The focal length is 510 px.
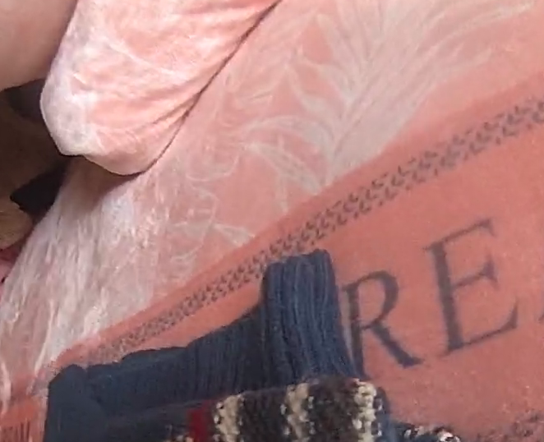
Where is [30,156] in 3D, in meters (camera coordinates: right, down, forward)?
(-0.363, -0.117, 0.699)

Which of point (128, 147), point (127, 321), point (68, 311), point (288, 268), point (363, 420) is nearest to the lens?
point (363, 420)

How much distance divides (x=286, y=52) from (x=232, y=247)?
144 mm

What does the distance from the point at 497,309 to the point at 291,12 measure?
0.296 m

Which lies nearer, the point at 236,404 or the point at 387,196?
the point at 236,404

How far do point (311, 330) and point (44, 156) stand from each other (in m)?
0.674

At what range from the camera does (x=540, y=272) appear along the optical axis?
0.133 m

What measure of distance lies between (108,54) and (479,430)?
1.167 feet

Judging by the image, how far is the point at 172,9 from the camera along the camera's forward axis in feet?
1.135

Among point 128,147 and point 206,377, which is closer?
point 206,377

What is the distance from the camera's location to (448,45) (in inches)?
8.40

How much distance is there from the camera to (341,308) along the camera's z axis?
0.188 meters

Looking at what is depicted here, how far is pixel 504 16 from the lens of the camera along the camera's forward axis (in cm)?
19.5

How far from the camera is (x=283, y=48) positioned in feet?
1.116

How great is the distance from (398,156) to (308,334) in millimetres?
87

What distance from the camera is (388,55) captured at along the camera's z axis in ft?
0.799

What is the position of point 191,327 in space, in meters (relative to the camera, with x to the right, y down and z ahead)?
(-0.045, 0.056, 0.272)

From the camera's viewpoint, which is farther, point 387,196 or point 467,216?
point 387,196

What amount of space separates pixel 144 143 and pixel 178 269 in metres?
0.146

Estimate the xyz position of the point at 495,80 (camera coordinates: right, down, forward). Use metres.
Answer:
(0.083, -0.060, 0.182)

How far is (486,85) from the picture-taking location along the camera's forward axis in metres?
0.185

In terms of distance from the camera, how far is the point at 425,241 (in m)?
0.171

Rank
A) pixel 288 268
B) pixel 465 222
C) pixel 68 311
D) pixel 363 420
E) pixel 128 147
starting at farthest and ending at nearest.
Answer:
pixel 68 311 > pixel 128 147 > pixel 288 268 > pixel 465 222 > pixel 363 420
